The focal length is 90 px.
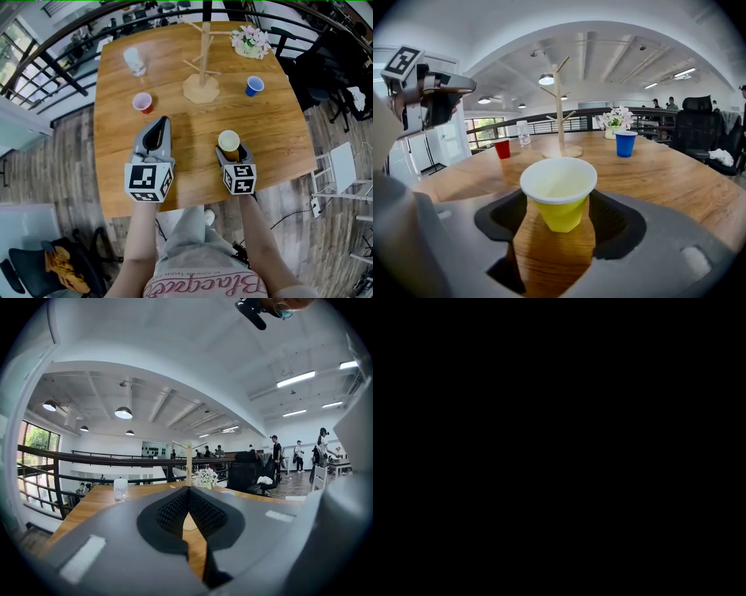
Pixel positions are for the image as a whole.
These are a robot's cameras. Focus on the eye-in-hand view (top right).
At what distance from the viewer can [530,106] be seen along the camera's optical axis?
21.486 feet

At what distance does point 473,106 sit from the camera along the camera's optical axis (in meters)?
3.20

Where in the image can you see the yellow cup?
(558, 193)

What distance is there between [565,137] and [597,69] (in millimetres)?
5738

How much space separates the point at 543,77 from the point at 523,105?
154.55 inches

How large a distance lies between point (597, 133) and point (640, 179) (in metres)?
0.56

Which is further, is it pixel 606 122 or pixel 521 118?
pixel 521 118

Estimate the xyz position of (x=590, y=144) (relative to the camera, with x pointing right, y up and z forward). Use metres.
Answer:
(0.151, 0.020, 0.438)

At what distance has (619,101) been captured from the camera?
541.8 cm

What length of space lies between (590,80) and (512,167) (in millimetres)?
7099

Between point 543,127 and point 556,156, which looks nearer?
point 556,156

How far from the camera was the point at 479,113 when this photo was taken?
3649 mm

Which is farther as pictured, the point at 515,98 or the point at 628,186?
the point at 515,98

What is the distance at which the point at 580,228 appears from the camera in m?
0.10

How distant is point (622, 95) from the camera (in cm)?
518.5

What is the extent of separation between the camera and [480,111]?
3596 mm

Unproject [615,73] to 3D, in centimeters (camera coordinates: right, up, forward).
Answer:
(322.0, 421.6, 387.5)

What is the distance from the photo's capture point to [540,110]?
259.60 inches
